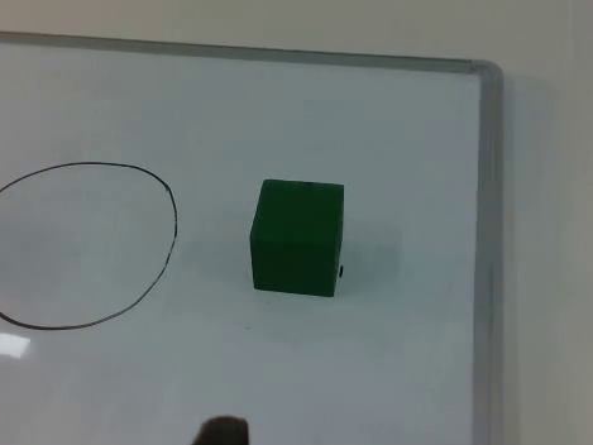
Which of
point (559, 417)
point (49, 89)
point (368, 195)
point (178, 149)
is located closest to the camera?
point (559, 417)

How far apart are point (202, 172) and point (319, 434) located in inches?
8.60

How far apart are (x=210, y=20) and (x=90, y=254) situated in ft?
0.899

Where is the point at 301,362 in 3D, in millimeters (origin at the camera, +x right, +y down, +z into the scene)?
(3, 79, 430)

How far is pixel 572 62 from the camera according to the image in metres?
0.612

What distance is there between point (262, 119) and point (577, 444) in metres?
0.313

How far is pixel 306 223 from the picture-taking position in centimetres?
43.3

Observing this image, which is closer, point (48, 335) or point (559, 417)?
point (559, 417)

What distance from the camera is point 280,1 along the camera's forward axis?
69.3cm

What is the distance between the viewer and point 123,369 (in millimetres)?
433

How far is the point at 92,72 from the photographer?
62.8 centimetres

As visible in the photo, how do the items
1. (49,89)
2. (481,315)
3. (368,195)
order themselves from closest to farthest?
(481,315), (368,195), (49,89)

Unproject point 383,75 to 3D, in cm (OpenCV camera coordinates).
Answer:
(6.7, -11.4, 60.6)

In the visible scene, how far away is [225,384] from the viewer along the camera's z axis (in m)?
0.423

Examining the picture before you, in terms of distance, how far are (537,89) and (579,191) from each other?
0.360ft

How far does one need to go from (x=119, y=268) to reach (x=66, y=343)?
60 millimetres

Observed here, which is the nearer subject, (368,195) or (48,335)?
(48,335)

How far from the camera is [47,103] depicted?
60.5 centimetres

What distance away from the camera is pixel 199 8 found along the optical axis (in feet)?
2.273

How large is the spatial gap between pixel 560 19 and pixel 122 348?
17.63 inches

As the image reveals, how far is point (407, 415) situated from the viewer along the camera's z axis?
40.5 centimetres

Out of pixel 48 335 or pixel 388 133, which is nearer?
pixel 48 335

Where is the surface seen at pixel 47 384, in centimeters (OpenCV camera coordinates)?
(-14.0, 9.2, 42.9)
